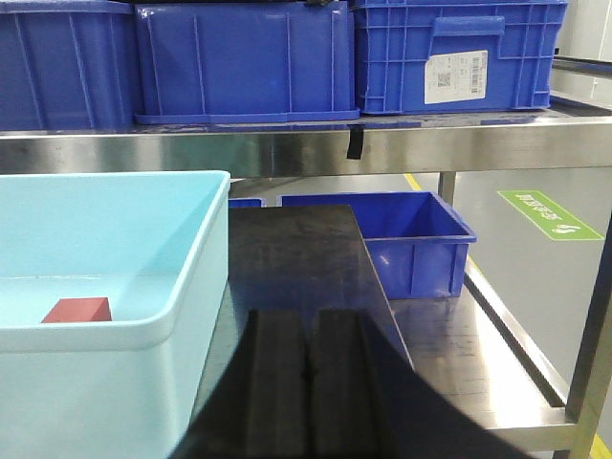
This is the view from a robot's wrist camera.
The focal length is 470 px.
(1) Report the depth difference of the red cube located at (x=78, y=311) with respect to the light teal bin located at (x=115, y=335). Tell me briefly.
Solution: 4.6 in behind.
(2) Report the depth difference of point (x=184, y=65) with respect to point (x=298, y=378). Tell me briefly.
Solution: 25.1 in behind.
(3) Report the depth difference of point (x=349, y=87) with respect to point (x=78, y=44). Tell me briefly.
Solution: 5.6 in behind.
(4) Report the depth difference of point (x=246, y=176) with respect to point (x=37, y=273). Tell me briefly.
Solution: 6.0 in behind.
